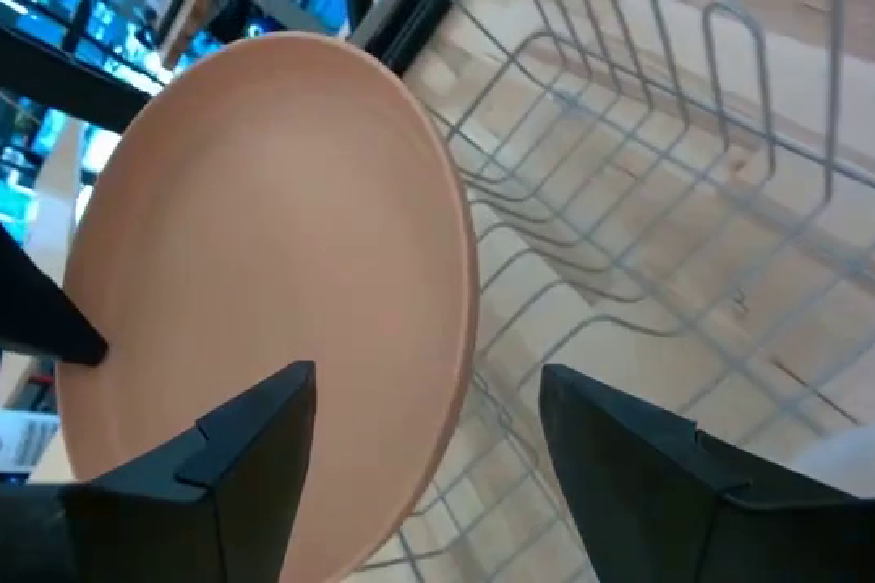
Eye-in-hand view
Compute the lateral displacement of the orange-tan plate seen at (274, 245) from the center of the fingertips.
5 centimeters to the left, more or less.
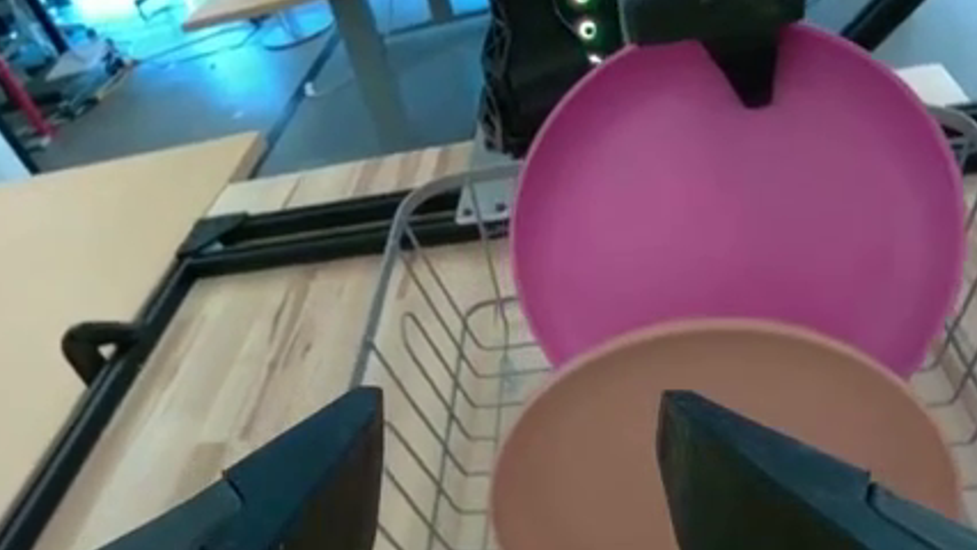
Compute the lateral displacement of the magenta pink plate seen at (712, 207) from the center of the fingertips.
11 centimeters to the right, more or less.
